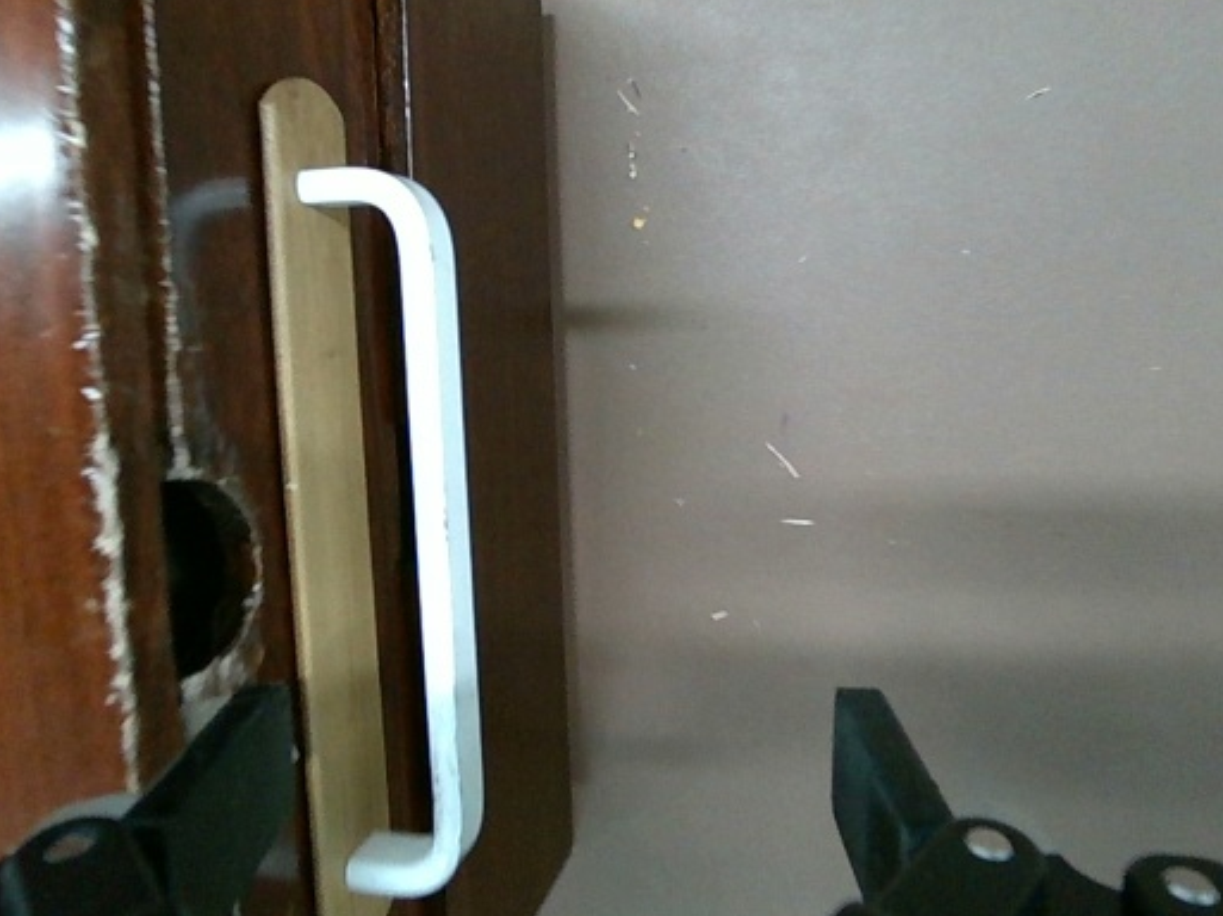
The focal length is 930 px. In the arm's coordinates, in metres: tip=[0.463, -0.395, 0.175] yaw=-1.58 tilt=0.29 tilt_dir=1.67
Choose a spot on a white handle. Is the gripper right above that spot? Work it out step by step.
White handle: pixel (406, 864)
Where the gripper would land: (739, 471)
Error right in the picture ~ -0.048 m
Error up in the picture ~ -0.054 m
Picture right, in the arm's axes = (cos(yaw), sin(yaw)) = (cos(-1.58), sin(-1.58)) = (-0.009, -1.000)
Picture up, in the arm's axes = (-sin(yaw), cos(yaw)) = (1.000, -0.009)
Move = error right * picture right + error up * picture up = -0.048 * (-0.009, -1.000) + (-0.054) * (1.000, -0.009) = (-0.054, 0.048) m
Target = tip + move = (0.463, -0.395) + (-0.054, 0.048) = (0.409, -0.347) m
Length of the move = sqrt((-0.054)**2 + 0.048**2) = 0.072 m
Lined up (within 0.02 m)? 0.072 >= 0.02, so no
